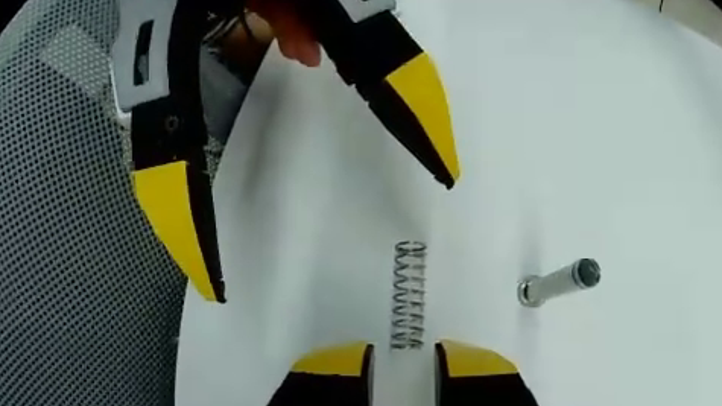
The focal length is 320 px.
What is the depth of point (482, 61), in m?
0.213
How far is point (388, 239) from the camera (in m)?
0.165
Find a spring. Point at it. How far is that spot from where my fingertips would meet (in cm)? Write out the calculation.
Where the fingertips would meet: at (400, 353), depth: about 12.5 cm
Spring: at (408, 251), depth: about 16.2 cm
Forward = object depth - fingertip depth = 16.2 - 12.5 = 3.7 cm
Right of the fingertips: about 0.5 cm
Down from the fingertips: about -3.9 cm
Total distance = sqrt(forward^2 + right^2 + down^2) = sqrt(3.7^2 + 0.5^2 + (-3.9)^2) = 5.4 cm
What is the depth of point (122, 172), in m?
0.156
